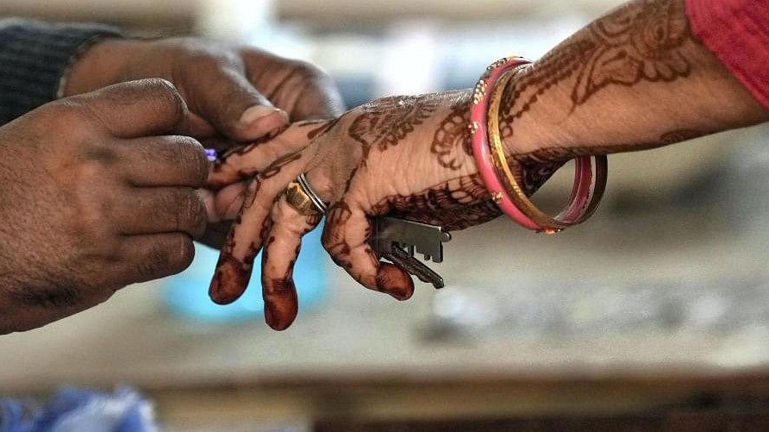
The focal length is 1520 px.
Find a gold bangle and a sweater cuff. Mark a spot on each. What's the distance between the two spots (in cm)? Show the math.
Gold bangle: pixel (504, 164), depth ≈ 57.4 cm
Sweater cuff: pixel (12, 74), depth ≈ 71.2 cm
Offset in the image plane ≈ 21.5 cm
Depth offset = 71.2 - 57.4 = 13.8 cm
Distance = sqrt(offset in the image plane^2 + depth offset^2) = sqrt(21.5^2 + 13.8^2) = 25.5 cm
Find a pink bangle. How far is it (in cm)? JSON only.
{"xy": [483, 141], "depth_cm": 57.7}
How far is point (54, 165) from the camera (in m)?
0.570
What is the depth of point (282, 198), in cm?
62.2
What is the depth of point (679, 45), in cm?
52.5
